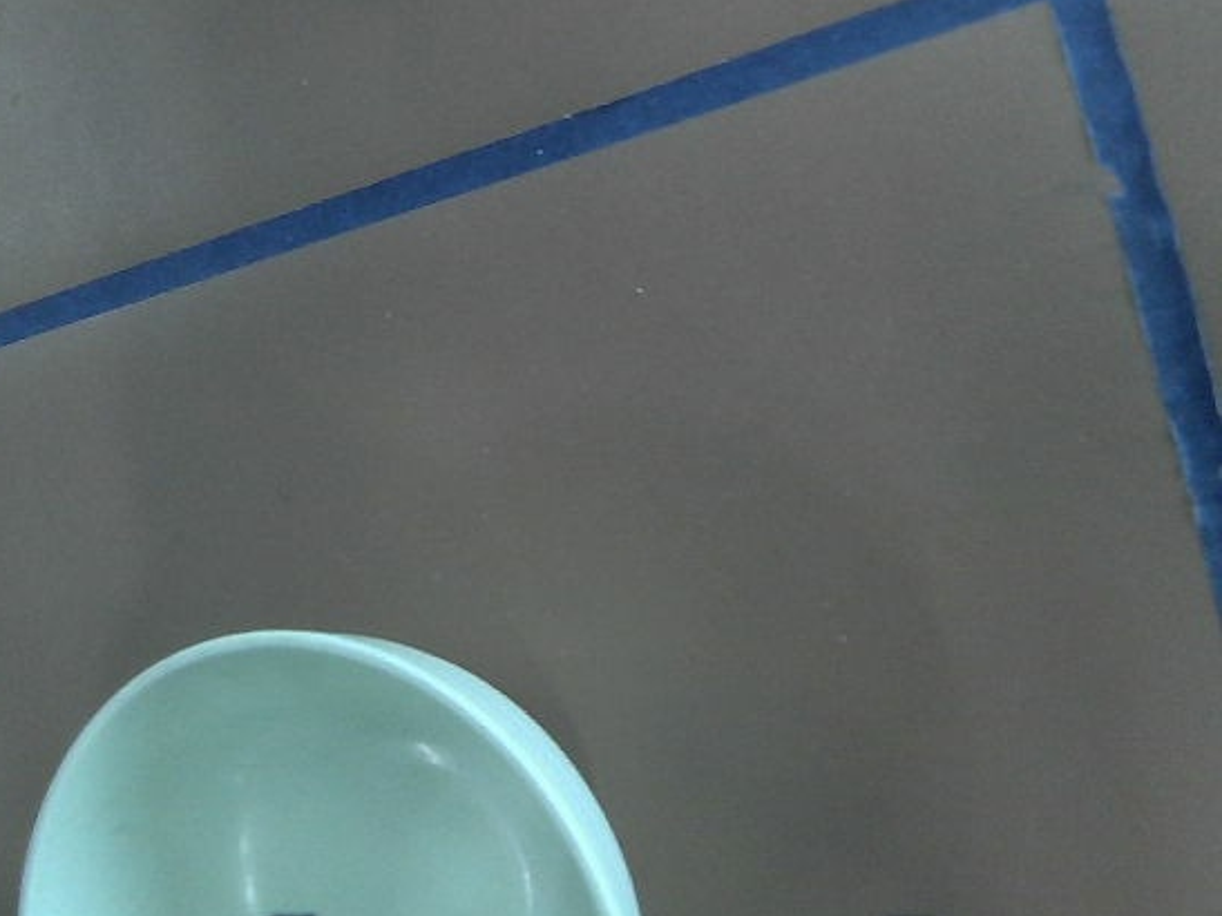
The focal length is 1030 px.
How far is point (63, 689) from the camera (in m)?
0.290
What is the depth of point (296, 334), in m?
0.268
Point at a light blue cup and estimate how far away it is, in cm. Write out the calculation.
Pixel: (275, 774)
Edge pixels: (54, 778), (579, 778)
Span in the image = 579 - 54 = 525 px
Actual span ~ 11.1 cm
Distance = focal length * actual span / span in the image = 1030 * 11.1 / 525 = 21.8 cm
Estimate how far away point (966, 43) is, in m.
0.213
